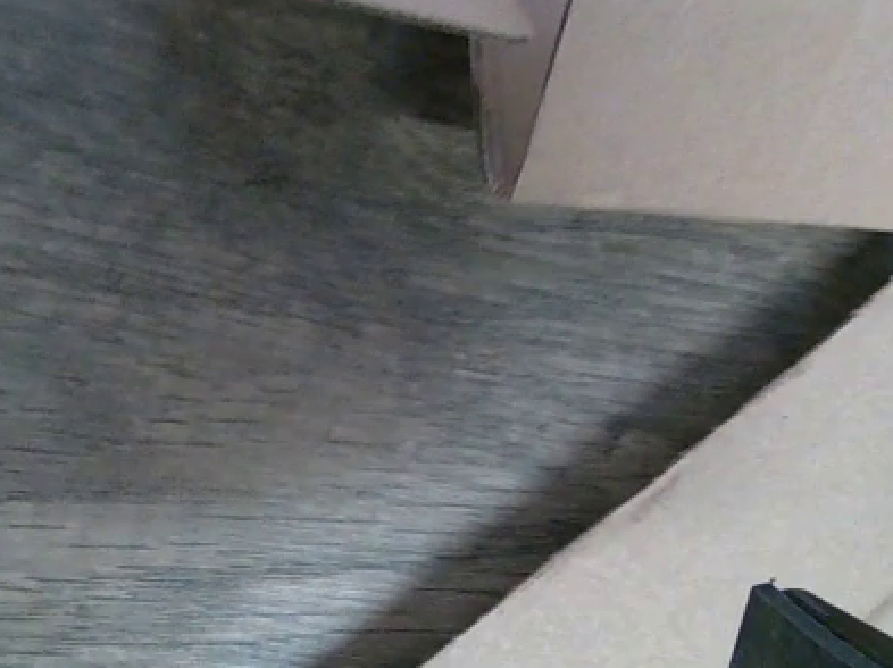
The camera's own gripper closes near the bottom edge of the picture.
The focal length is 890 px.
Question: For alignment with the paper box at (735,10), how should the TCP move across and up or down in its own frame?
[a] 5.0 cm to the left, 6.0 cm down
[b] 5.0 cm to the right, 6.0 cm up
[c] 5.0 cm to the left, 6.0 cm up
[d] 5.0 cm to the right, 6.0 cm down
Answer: b

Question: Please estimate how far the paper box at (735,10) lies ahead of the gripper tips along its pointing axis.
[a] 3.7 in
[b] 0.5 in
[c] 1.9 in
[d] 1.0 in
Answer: c

